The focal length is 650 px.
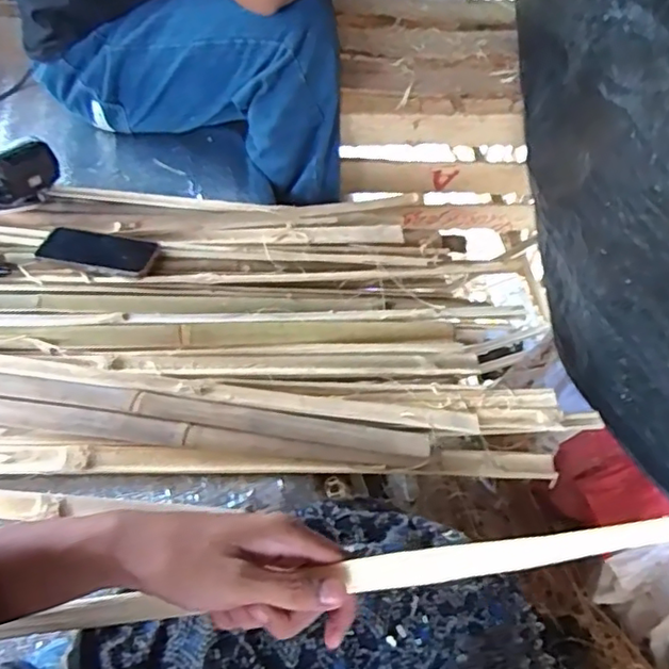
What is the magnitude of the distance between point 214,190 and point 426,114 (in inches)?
14.75

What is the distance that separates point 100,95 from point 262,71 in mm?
286

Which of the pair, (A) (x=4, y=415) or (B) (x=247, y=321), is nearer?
(A) (x=4, y=415)

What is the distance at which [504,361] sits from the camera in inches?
51.24

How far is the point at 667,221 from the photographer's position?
28.28 inches

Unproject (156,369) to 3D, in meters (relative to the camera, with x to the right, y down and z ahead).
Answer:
(-0.221, 0.043, 0.799)

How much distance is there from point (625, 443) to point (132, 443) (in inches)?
26.00

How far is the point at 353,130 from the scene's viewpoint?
1.089m

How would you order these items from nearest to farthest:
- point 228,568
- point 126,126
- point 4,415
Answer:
point 228,568 → point 4,415 → point 126,126

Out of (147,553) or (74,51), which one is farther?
(74,51)

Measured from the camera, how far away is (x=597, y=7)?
35.55 inches

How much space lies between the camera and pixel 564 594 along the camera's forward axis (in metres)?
1.145

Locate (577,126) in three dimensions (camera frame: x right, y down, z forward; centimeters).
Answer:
(35.5, -30.4, 94.2)

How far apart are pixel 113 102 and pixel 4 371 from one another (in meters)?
0.483

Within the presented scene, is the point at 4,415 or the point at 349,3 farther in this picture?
the point at 349,3

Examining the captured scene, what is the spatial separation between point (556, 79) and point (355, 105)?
31.5 cm

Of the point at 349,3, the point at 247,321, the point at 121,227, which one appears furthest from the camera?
the point at 349,3

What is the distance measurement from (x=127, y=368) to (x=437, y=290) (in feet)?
1.475

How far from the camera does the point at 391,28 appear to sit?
3.824 feet

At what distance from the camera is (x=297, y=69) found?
916 mm

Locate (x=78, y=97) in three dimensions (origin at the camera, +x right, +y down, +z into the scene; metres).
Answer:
(-0.419, -0.387, 1.055)

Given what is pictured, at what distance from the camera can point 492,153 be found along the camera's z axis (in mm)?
1159

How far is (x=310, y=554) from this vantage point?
406 millimetres
